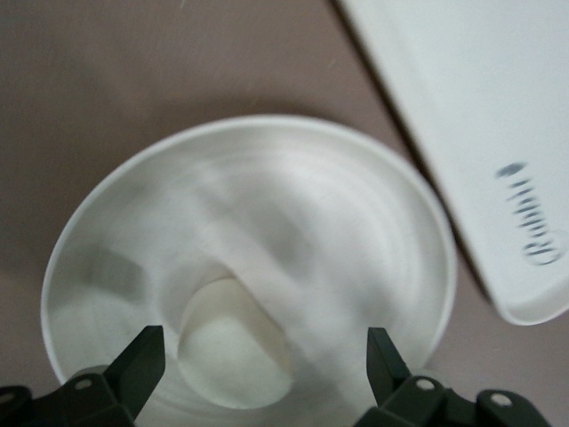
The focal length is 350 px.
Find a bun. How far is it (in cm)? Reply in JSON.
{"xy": [233, 357], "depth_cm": 15.7}
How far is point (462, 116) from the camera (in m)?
0.173
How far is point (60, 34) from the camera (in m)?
0.130
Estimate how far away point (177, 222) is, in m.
0.165
